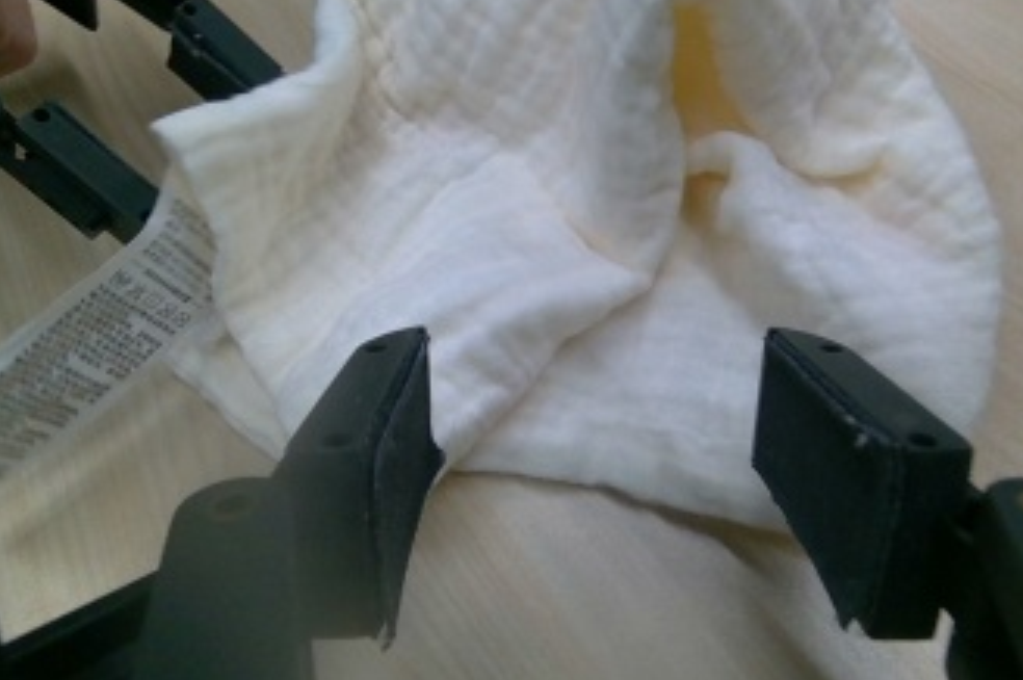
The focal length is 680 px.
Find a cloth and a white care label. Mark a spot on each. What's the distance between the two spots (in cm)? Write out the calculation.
Cloth: at (594, 163), depth ≈ 13.9 cm
White care label: at (60, 369), depth ≈ 13.8 cm
Gap across the image ≈ 11.7 cm
Depth gap = 13.9 − 13.8 = 0.1 cm
Distance = √(gap across the image² + depth gap²) = √(11.7² + 0.1²) = 11.7 cm
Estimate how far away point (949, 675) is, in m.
0.072
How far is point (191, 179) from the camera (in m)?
0.131
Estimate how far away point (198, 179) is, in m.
0.131
